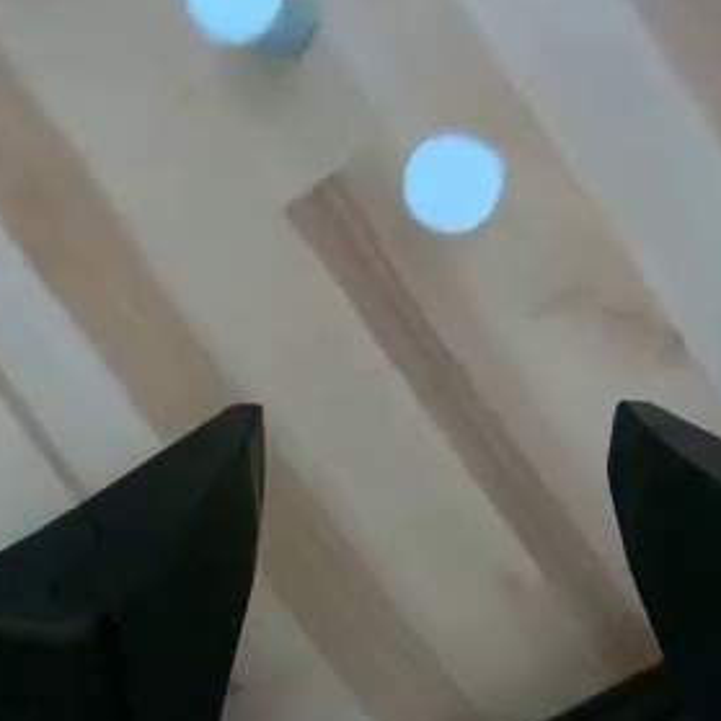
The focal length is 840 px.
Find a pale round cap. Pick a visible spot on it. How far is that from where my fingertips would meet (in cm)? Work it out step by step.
Where the fingertips would meet: pixel (450, 444), depth: about 10.9 cm
Pale round cap: pixel (453, 171), depth: about 22.2 cm
Forward = object depth - fingertip depth = 22.2 - 10.9 = 11.3 cm
Right of the fingertips: about 1.2 cm
Down from the fingertips: about -5.3 cm
Total distance = sqrt(forward^2 + right^2 + down^2) = sqrt(11.3^2 + 1.2^2 + (-5.3)^2) = 12.5 cm
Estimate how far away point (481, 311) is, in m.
0.290
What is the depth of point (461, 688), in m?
0.320
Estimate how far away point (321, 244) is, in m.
0.292
